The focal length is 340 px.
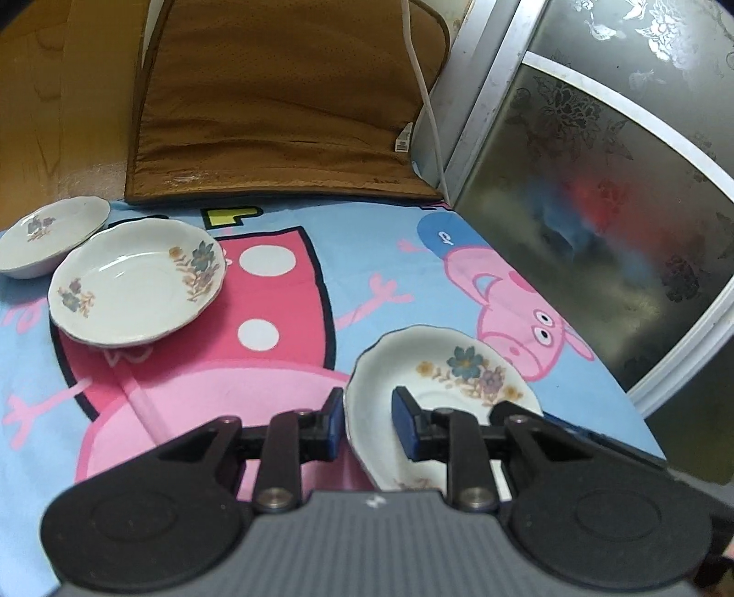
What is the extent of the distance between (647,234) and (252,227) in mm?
430

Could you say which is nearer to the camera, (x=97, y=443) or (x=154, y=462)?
(x=154, y=462)

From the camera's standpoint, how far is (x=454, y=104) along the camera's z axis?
1.411 feet

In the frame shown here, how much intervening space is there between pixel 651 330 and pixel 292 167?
47.3 cm

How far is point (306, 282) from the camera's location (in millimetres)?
223

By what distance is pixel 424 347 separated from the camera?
0.188 metres

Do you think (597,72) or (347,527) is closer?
(347,527)

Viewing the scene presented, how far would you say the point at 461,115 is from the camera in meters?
0.445

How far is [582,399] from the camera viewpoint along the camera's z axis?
0.741ft

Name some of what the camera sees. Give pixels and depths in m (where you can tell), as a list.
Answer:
- brown padded mat (275, 101): 0.310 m
- smaller dish (51, 230)
- blue cartoon cloth (376, 248): 0.279 m
- white flowered plate (454, 372): 0.191 m
- white cable (428, 105)

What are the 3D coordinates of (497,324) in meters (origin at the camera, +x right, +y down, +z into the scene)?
(0.094, 0.008, 0.253)

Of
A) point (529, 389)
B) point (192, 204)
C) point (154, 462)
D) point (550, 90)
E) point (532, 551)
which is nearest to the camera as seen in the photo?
point (532, 551)

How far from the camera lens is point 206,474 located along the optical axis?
0.207ft

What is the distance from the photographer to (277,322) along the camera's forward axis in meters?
0.192

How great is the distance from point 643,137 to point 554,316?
0.260m

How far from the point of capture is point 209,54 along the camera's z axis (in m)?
0.228

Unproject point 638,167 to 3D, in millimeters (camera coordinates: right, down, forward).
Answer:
(315, -176, 290)

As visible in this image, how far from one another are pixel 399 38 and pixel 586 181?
0.296m
